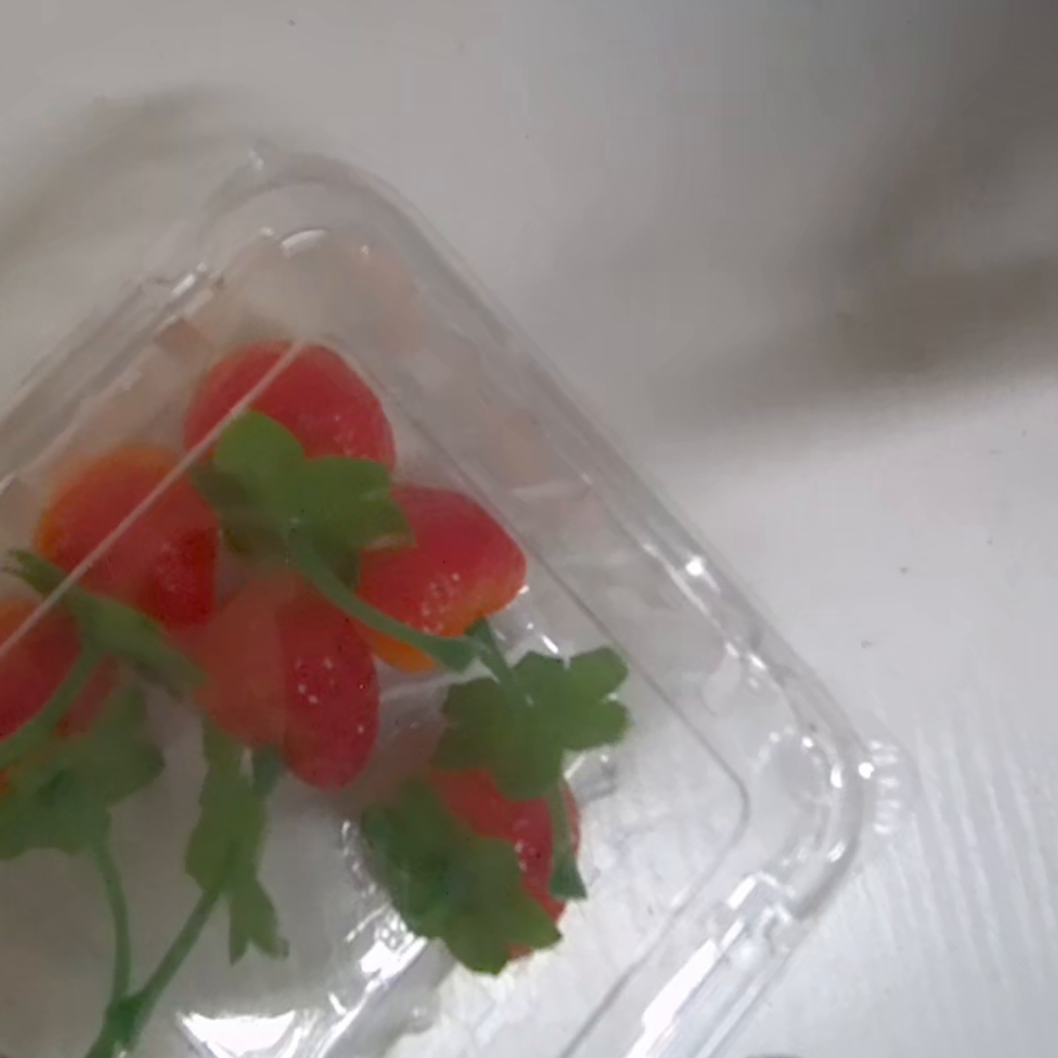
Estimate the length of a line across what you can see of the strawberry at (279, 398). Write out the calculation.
Actual size ≈ 2.4 cm
Edge pixels: (193, 391), (382, 407)
Size in the image = sqrt((382 - 193)^2 + (407 - 391)^2) = 190 px
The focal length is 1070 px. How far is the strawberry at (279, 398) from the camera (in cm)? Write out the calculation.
Distance from the camera = focal length * actual size / size in the image = 1070 * 2.4 / 190 = 13.5 cm
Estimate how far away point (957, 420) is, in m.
0.175
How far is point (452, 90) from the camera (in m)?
0.155
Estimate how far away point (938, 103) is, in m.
0.175
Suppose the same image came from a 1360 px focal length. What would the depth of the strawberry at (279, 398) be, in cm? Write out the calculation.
Distance from the camera = focal length * actual size / size in the image = 1360 * 2.4 / 190 = 17.2 cm
